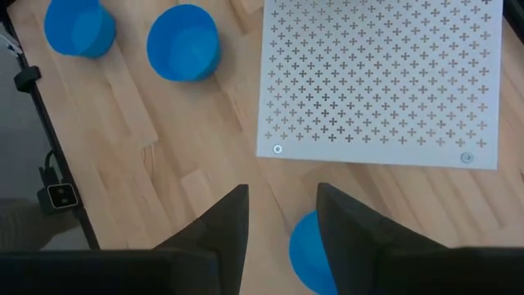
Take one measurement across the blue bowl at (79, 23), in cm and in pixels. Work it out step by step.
Physical size ≈ 12.1 cm
Opposite edges: (44, 29), (115, 29)
Size in the image = 115 − 44 = 71 px
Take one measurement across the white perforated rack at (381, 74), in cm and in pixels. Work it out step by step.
Physical size ≈ 21.5 cm
Opposite edges: (261, 75), (498, 84)
Size in the image = √((498 − 261)² + (84 − 75)²) = 237 px
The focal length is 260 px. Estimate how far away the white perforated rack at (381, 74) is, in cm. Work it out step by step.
Distance = focal length × physical size / size in the image = 260 × 21.5 / 237 = 23.6 cm
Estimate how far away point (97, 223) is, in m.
0.478
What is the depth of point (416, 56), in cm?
24.7
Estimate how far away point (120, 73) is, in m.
0.477
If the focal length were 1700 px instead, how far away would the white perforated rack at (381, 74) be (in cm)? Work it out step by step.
Distance = focal length × physical size / size in the image = 1700 × 21.5 / 237 = 154.2 cm
